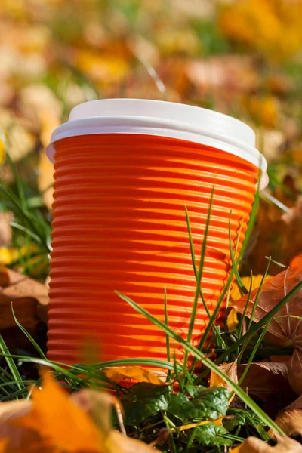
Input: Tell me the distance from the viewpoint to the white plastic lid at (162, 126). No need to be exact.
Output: The scene depth at the white plastic lid at (162, 126) is 14 inches.
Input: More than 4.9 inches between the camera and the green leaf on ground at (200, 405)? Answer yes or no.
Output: Yes
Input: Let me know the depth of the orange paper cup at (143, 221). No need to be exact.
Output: In camera coordinates, the orange paper cup at (143, 221) has a depth of 14 inches.
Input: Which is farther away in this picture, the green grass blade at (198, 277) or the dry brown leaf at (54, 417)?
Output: For the green grass blade at (198, 277) versus the dry brown leaf at (54, 417), the deeper object is the green grass blade.
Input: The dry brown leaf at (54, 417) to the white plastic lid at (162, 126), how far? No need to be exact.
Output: A straight line from the dry brown leaf at (54, 417) to the white plastic lid at (162, 126) would be 5 inches long.
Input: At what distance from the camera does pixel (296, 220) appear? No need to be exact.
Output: From where the picture was taken, pixel (296, 220) is about 18 inches away.
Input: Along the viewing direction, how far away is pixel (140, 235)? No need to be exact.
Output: The photo places pixel (140, 235) at a depth of 14 inches.
